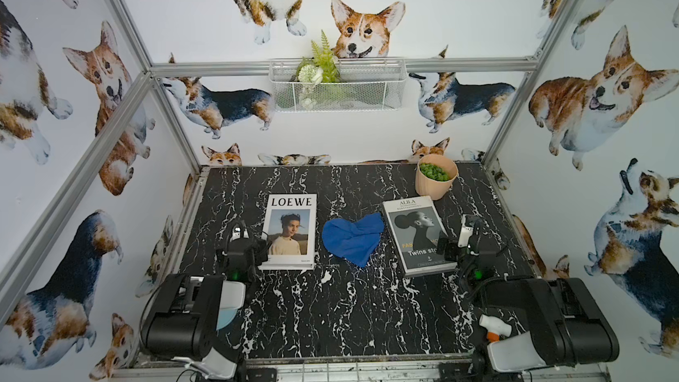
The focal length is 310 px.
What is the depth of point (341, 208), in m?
1.110
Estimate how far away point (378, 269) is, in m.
0.956
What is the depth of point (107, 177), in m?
0.759
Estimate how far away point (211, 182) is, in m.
1.206
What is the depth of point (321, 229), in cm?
103.5
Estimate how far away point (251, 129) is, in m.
1.139
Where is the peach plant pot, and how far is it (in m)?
(435, 174), 1.057 m
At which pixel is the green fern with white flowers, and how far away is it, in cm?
(322, 68), 83.1 cm
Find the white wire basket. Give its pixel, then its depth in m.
(380, 83), 0.856 m
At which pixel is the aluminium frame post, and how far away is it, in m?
(535, 62), 0.936 m
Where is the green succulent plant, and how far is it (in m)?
(434, 171), 1.062 m
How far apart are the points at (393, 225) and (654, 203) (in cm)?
60.7
